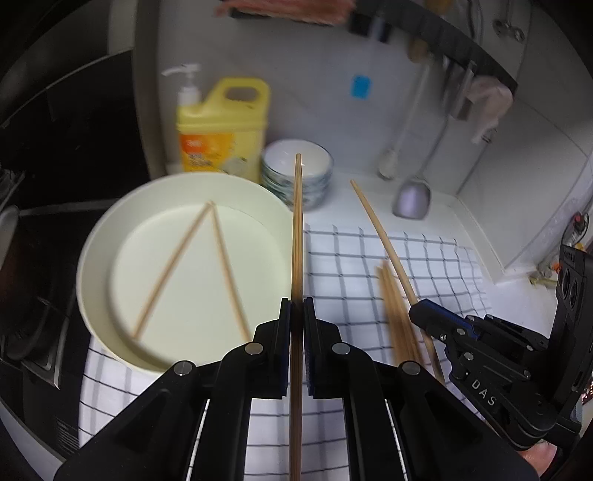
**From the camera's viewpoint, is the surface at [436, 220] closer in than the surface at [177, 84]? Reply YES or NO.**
NO.

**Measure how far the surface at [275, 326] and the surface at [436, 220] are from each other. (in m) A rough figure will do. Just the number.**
0.55

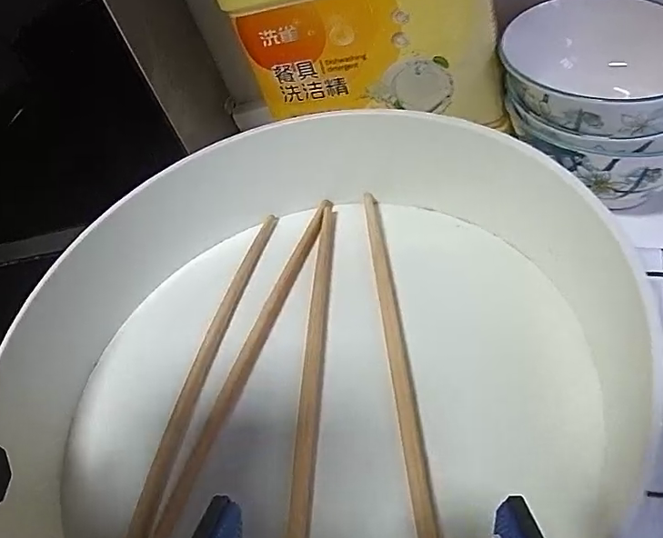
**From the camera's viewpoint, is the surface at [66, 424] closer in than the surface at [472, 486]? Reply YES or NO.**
NO.

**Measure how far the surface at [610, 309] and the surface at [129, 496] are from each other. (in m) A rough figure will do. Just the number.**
0.22

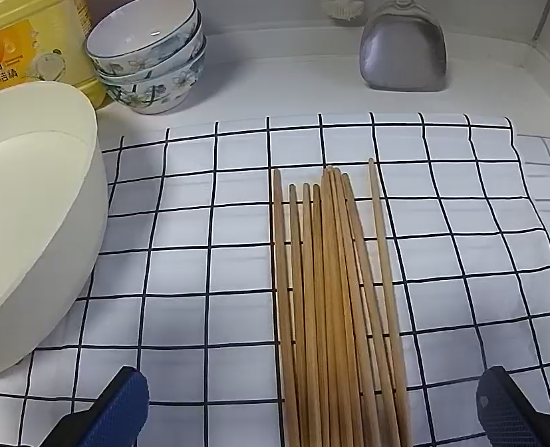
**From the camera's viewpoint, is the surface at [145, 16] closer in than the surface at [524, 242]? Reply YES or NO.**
NO.

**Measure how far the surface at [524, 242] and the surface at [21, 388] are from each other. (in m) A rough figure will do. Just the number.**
0.41

